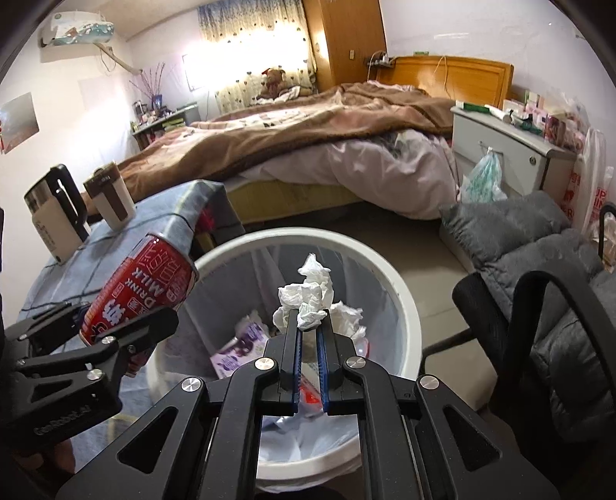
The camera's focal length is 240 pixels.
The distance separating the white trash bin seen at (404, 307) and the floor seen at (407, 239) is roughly 88.4 cm.
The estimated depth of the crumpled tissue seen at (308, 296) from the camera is 11.6 cm.
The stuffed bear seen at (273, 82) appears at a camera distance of 210.7 cm.
